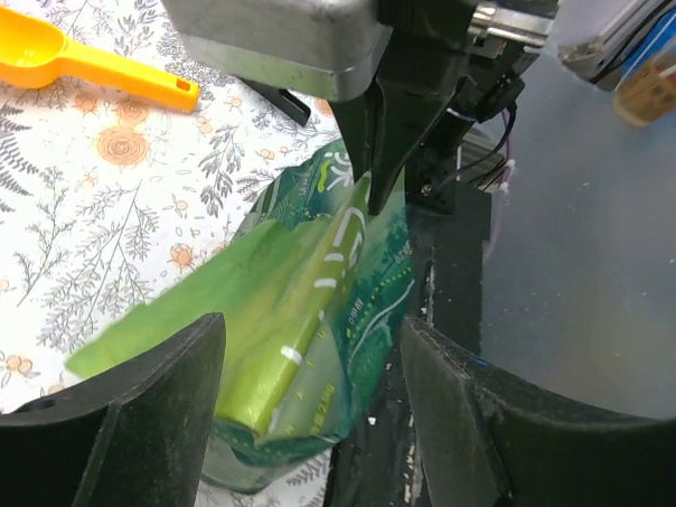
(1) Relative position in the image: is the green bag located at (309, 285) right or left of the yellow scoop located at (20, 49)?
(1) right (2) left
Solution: (1) right
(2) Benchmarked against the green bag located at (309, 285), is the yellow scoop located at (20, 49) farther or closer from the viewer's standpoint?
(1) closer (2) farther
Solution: (2) farther
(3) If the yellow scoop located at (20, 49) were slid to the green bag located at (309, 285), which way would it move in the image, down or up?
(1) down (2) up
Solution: (1) down
